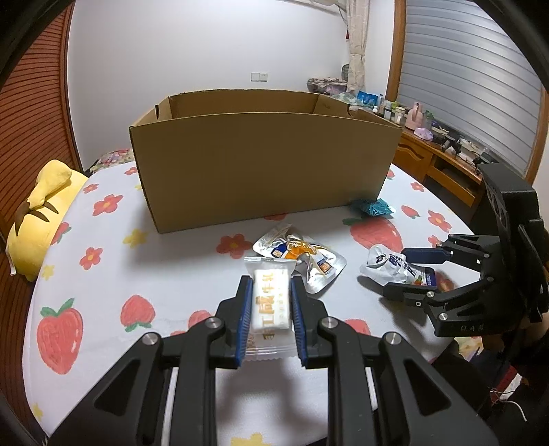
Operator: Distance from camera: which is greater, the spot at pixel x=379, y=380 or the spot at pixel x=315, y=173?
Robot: The spot at pixel x=315, y=173
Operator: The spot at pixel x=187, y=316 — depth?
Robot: Approximately 14.9 centimeters
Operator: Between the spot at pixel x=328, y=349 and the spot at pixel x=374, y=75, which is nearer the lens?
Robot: The spot at pixel x=328, y=349
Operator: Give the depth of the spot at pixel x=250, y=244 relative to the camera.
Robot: Approximately 21.5 centimeters
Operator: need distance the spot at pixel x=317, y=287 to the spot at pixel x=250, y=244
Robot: Approximately 8.2 centimeters
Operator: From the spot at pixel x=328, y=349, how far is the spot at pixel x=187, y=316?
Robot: Approximately 12.3 centimeters
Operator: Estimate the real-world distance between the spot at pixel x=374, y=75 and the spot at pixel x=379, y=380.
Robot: Approximately 233.8 centimeters
